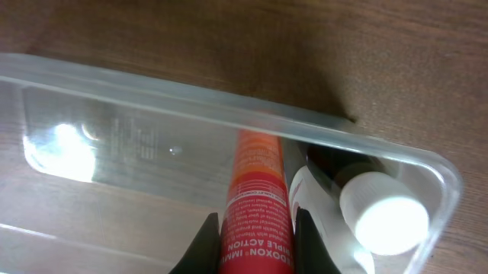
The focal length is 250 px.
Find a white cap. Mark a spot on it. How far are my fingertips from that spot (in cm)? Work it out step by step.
Where the fingertips would meet: pixel (241, 227), depth ≈ 9.5 cm
White cap: pixel (385, 214), depth ≈ 9.6 cm
Ahead = object depth - fingertip depth = 9.6 - 9.5 = 0.1 cm
Right of the fingertips ≈ 5.6 cm
Down from the fingertips ≈ -0.4 cm
Total distance = sqrt(ahead^2 + right^2 + down^2) = sqrt(0.1^2 + 5.6^2 + (-0.4)^2) = 5.6 cm
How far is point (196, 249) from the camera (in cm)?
6.6
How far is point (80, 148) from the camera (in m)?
0.23
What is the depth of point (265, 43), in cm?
19.0
